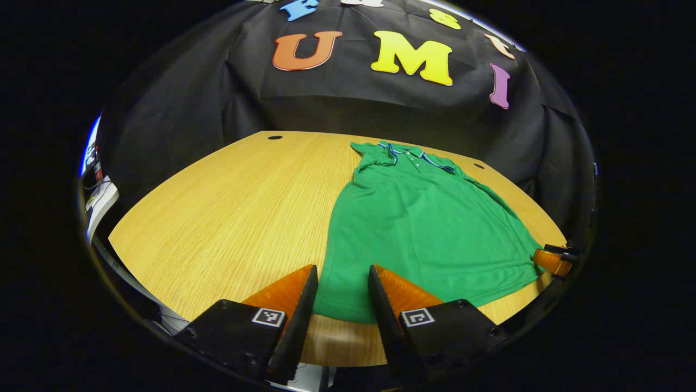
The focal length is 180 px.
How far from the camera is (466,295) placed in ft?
0.41

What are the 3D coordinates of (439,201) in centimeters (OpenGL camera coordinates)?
(16.1, -0.1, -27.3)

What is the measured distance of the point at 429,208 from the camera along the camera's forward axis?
253mm

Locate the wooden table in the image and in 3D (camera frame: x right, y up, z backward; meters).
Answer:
[228, 217], at (-0.160, -0.026, -0.196)

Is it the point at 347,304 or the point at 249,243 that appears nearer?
the point at 347,304

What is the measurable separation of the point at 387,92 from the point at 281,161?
20.20 inches

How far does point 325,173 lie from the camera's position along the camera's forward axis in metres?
0.33

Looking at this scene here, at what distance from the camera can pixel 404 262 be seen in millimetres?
167

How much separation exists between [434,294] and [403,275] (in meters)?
0.04

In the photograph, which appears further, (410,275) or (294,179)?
(294,179)

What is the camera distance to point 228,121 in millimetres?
612

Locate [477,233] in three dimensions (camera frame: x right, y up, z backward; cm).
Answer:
(20.2, -5.7, -21.0)

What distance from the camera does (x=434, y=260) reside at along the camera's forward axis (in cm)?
17.0

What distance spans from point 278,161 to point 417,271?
0.36 metres

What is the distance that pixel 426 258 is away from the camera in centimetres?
17.3

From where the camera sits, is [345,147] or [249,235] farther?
[345,147]

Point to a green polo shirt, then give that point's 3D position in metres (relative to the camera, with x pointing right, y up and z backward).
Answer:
[423,228], at (0.104, -0.042, -0.215)

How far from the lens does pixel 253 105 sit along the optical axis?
587mm

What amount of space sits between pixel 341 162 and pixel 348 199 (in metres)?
0.16
